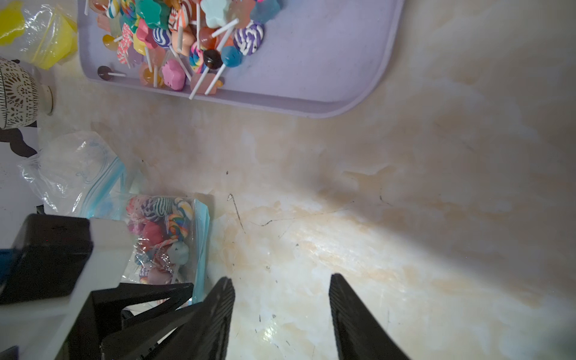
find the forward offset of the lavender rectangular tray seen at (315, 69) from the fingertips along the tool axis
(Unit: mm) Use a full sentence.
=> The remaining forward travel before the fingers are even with the lavender rectangular tray seen at (315, 69) is 84 mm.
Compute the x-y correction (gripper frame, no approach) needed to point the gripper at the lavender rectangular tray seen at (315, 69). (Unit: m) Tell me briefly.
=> Shift 0.021 m right and 0.086 m up.
